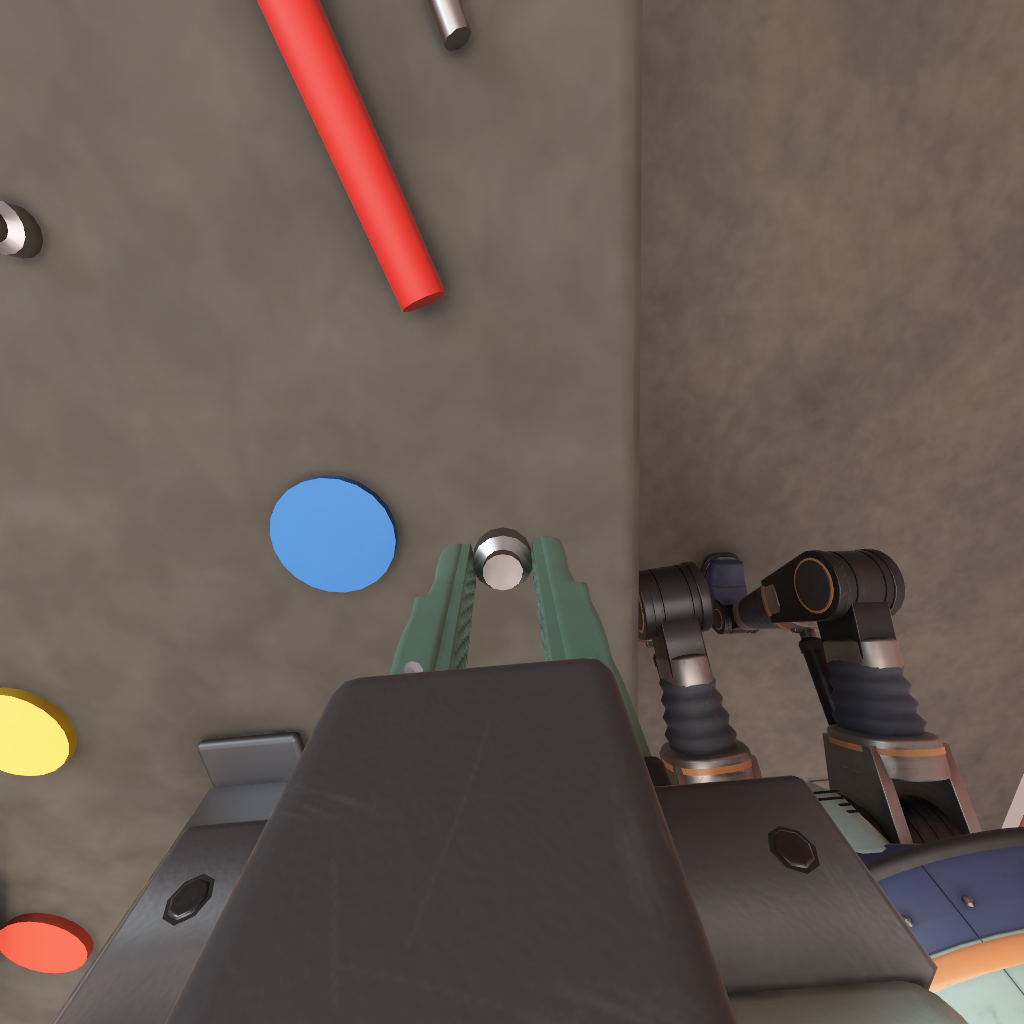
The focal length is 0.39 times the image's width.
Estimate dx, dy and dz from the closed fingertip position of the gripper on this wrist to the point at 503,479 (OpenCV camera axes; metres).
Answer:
(-0.001, -0.037, 0.076)

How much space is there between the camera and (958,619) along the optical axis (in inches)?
46.76

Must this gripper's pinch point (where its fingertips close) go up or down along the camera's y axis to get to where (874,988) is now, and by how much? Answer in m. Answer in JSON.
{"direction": "down", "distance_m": 0.023}

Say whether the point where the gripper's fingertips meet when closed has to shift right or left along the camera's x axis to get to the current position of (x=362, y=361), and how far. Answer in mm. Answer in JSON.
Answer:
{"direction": "left", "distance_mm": 72}

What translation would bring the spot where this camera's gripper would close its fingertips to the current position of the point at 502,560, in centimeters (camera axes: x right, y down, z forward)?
(0.0, -0.2, -1.7)

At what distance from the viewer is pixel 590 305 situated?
21.5cm

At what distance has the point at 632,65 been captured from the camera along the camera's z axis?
0.186 m

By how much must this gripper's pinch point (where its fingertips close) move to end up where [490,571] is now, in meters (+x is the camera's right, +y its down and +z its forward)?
(-0.004, 0.002, -0.015)

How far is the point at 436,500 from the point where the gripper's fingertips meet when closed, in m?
0.092

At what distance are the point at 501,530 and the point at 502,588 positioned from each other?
2.1 centimetres

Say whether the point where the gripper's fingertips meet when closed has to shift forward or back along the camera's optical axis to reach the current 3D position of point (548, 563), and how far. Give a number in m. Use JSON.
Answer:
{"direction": "back", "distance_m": 0.026}

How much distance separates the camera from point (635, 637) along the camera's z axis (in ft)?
0.941

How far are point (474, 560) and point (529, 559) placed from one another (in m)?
0.020

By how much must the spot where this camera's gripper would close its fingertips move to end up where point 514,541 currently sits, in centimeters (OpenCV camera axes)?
(0.4, -0.8, -1.2)

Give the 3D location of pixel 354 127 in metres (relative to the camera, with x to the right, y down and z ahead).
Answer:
(-0.062, -0.152, 0.173)

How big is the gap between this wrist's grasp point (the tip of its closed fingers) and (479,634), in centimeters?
12.6

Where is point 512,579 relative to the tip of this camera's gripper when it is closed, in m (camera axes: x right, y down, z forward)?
(0.003, 0.005, -0.014)

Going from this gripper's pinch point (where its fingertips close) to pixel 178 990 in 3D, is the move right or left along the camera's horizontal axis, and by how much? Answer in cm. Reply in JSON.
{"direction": "left", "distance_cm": 2.8}

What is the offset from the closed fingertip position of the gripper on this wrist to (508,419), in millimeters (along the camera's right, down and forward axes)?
(1, -68, 65)

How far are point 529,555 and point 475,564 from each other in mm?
20
